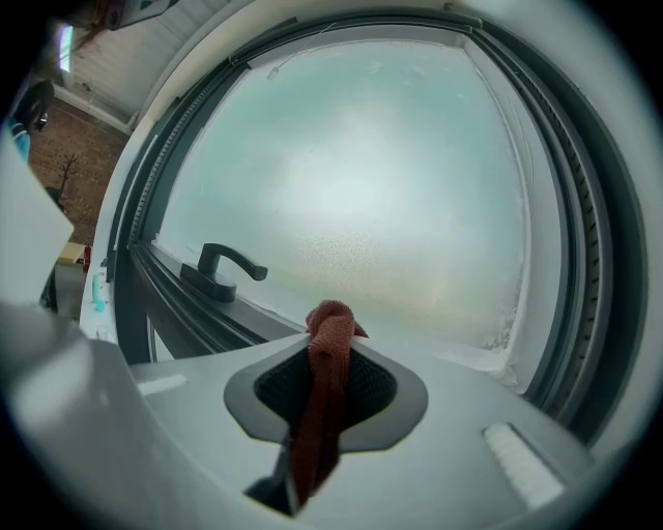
depth from camera for pixel x=329, y=361
=> 3.2 inches.
What distance separates pixel x=225, y=217 from the camera?
=> 8.4 inches.
is pixel x=327, y=390 closer than 2.2 inches to the camera
Answer yes or no.
=> No.
How far away from the viewer does pixel x=323, y=135 sit?
=> 7.2 inches.
How far does the camera sit from pixel x=374, y=172?
=> 6.2 inches.
